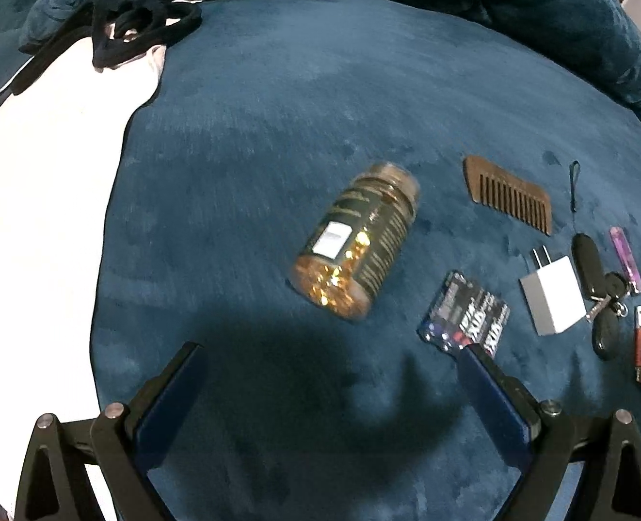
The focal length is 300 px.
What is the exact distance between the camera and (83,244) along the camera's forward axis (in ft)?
0.546

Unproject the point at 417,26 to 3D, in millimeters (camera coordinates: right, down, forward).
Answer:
(138, -347, 325)

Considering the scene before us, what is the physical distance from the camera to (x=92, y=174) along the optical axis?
0.186m

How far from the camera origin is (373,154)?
0.697 ft

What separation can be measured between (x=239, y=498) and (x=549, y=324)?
22.0cm

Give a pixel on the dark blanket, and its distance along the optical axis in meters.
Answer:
(337, 107), 0.232 meters

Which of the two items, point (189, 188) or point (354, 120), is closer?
point (189, 188)

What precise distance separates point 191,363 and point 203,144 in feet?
0.571

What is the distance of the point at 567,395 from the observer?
146 millimetres

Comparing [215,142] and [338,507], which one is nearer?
[338,507]

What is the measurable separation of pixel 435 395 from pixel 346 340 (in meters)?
0.061

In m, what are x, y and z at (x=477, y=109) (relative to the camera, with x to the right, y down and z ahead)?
(0.162, -0.158, 0.252)

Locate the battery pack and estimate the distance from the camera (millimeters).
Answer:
(464,314), 162 millimeters

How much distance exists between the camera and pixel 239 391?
0.146 m

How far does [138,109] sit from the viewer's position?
0.223 meters

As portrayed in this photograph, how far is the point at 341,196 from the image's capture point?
16.1cm

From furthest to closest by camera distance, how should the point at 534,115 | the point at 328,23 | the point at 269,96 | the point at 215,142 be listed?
1. the point at 328,23
2. the point at 534,115
3. the point at 269,96
4. the point at 215,142

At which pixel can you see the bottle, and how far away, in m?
(357, 241), 0.140 m

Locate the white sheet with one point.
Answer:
(37, 209)

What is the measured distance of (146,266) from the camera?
0.168 metres

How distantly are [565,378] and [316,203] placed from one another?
22.4 centimetres
